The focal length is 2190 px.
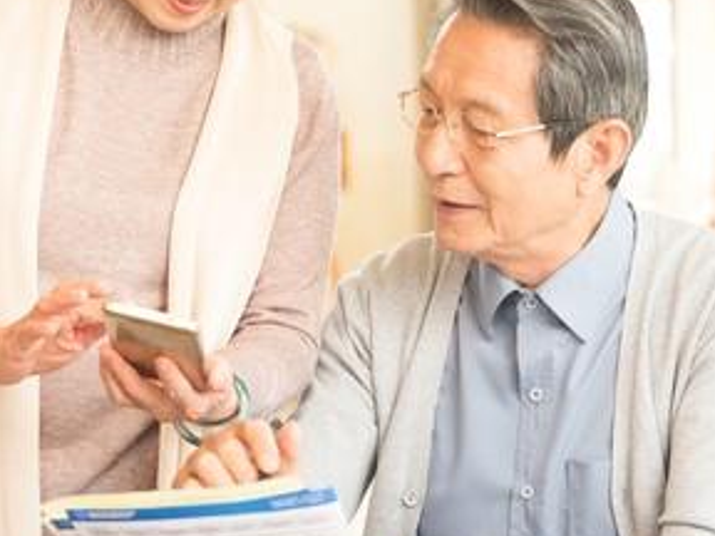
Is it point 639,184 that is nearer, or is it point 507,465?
point 507,465

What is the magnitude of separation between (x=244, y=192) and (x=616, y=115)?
0.38 meters

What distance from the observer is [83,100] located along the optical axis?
7.18 ft

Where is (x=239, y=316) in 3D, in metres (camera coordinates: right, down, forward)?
(-0.12, 0.05, 2.18)

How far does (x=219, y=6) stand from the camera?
2.20m

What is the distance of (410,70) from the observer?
1124 centimetres

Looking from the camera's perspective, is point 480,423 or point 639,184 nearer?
point 480,423

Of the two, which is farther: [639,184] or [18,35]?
[639,184]

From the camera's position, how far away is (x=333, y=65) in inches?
445

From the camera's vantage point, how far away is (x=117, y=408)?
2.18 m

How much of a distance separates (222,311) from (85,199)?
0.17 m

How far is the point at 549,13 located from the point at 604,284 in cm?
28

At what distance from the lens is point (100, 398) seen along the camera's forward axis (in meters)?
2.18

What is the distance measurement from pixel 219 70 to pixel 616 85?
0.42m

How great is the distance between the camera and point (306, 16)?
37.5 ft

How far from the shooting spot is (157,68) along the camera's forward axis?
2.23 meters

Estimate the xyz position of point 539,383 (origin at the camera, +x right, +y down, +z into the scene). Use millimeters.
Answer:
(177, 112, 2118)

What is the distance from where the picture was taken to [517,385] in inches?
83.9

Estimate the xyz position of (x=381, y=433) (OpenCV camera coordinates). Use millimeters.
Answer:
(23, 164, 2177)

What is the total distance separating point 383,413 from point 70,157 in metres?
0.40

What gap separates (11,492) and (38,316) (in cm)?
29
